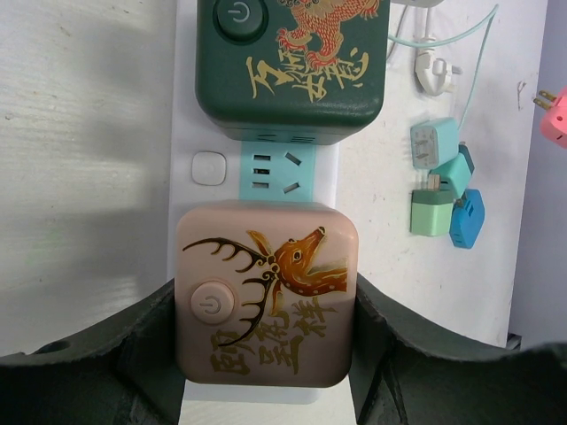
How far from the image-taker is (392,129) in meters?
0.307

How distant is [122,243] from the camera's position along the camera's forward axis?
0.166 metres

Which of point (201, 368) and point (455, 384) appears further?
point (201, 368)

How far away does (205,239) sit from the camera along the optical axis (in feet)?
0.322

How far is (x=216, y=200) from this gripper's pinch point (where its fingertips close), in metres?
0.038

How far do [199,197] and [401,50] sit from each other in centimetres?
25.2

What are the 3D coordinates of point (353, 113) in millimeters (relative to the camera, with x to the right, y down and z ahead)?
(18, -29, 100)

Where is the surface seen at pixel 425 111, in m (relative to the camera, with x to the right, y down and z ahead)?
(0.137, -0.104, 0.344)

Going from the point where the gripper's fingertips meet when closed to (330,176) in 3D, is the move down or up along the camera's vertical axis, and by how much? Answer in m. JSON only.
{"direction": "up", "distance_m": 0.042}

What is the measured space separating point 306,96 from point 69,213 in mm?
119

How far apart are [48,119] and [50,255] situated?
2.27 inches

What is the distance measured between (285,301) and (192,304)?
0.027 metres

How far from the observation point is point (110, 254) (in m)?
0.163

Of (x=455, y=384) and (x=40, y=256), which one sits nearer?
(x=455, y=384)

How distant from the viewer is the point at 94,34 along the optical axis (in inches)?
5.89

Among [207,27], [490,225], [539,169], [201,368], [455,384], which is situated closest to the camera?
[455,384]

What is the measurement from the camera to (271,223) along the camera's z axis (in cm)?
9.9

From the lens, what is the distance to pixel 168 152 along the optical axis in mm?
177

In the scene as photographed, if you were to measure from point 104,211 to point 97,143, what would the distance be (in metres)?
0.031

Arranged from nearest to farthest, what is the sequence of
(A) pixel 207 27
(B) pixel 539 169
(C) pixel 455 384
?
(C) pixel 455 384 → (A) pixel 207 27 → (B) pixel 539 169

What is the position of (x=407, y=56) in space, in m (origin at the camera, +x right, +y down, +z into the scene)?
(0.109, -0.146, 0.313)

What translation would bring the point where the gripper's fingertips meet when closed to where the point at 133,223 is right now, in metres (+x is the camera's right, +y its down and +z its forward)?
(-0.068, -0.020, 0.020)

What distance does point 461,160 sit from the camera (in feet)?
1.152

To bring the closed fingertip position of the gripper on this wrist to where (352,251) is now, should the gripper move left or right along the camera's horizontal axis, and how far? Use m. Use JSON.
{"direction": "right", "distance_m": 0.027}

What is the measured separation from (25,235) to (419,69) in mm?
325

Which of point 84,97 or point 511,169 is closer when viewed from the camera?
point 84,97

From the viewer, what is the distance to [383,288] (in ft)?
1.064
